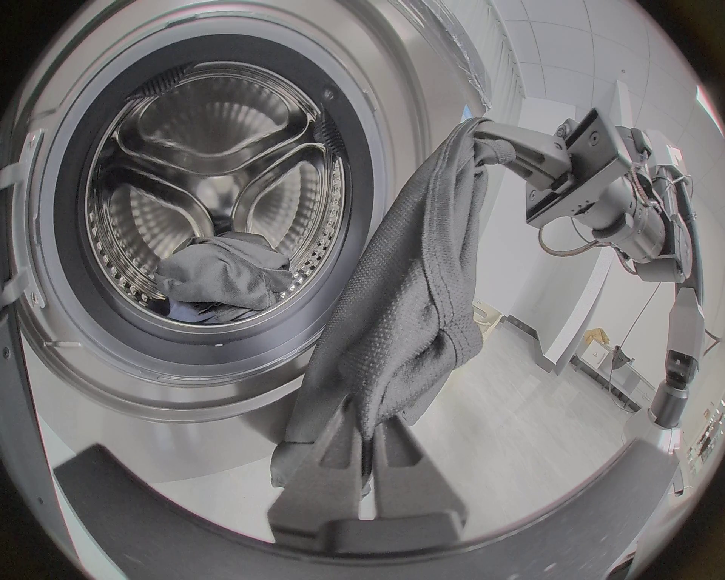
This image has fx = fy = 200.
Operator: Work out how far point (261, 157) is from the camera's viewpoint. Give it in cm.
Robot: Roughly 31.6 centimetres.
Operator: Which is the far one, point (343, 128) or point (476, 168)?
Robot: Point (343, 128) is further away.
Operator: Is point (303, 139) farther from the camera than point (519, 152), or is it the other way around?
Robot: The farther one is point (303, 139).
